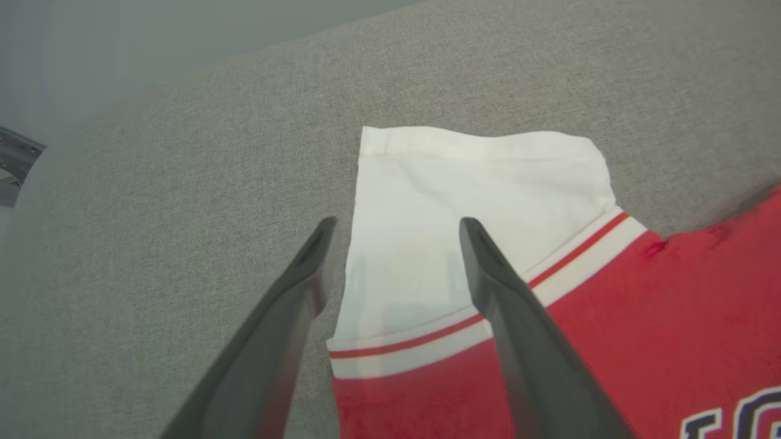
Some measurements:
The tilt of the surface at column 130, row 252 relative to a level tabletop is 0°.
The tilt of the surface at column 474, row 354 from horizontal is 9°.
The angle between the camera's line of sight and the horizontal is 69°.
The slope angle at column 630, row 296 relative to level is 19°.
